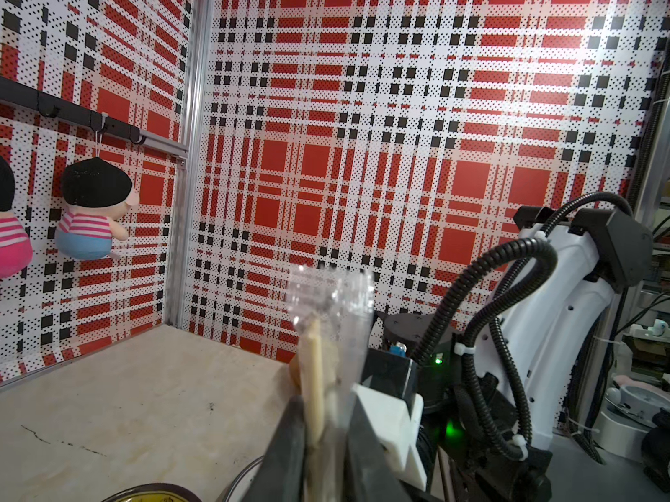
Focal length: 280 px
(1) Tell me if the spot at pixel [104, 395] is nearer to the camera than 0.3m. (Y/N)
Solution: N
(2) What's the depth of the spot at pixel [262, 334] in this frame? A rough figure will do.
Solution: I'd estimate 0.77m.
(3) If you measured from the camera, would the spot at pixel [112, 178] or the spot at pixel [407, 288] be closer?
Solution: The spot at pixel [112, 178] is the nearer one.
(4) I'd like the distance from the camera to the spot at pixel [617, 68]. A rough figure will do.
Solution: About 0.57m.
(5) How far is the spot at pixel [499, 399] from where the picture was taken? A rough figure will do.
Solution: Depth: 0.27m.
